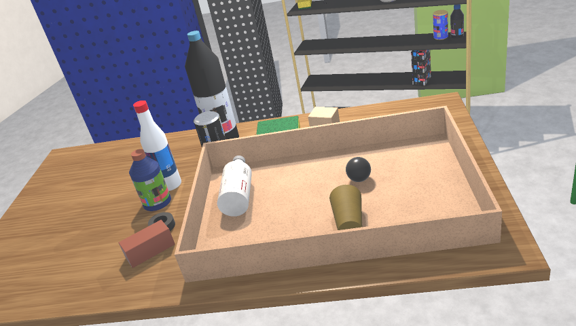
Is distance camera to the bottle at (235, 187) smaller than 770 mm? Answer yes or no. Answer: no
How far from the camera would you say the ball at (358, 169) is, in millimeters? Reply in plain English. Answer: I'd say 1163 mm.
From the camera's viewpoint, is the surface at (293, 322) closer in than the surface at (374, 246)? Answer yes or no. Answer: no
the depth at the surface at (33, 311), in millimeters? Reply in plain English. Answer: It's roughly 1044 mm from the lens.
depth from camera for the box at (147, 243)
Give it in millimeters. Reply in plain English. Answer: It's about 1094 mm away.
